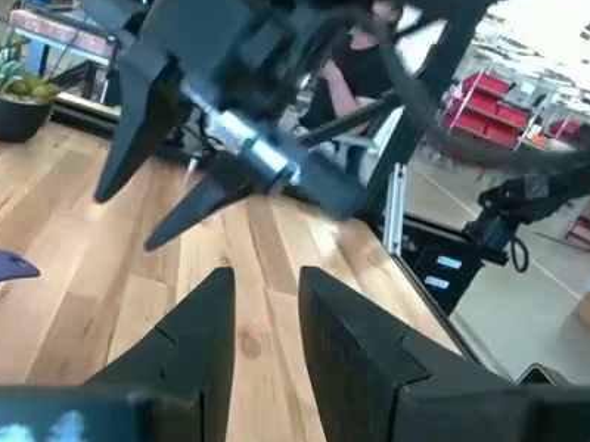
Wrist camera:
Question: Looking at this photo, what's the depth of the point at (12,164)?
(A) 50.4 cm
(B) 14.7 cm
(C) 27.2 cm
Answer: (A)

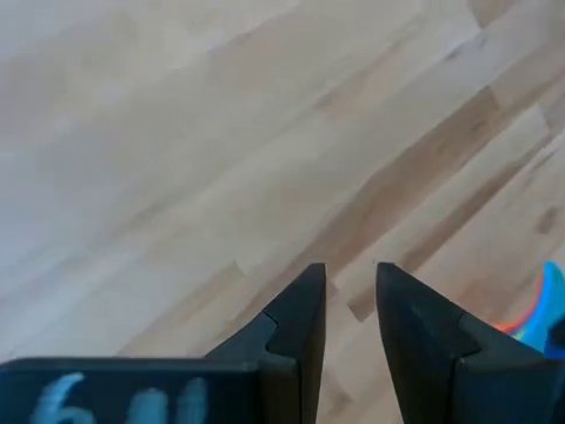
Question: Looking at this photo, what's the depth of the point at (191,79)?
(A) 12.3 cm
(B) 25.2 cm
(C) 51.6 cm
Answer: (B)

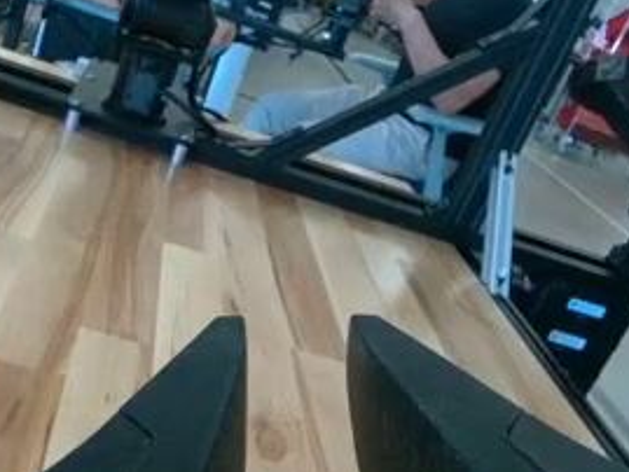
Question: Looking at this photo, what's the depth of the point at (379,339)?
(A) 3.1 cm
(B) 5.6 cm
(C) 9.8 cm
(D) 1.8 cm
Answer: (C)

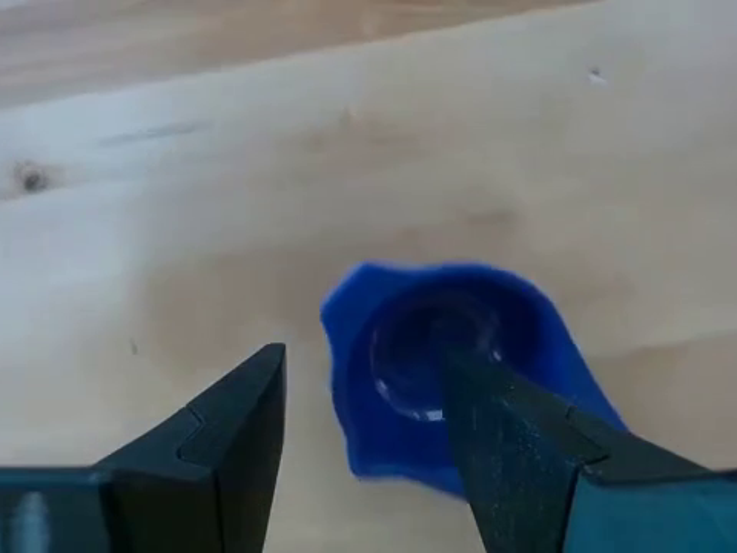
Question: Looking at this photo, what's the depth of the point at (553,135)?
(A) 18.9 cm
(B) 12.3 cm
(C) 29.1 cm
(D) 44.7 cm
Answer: (B)

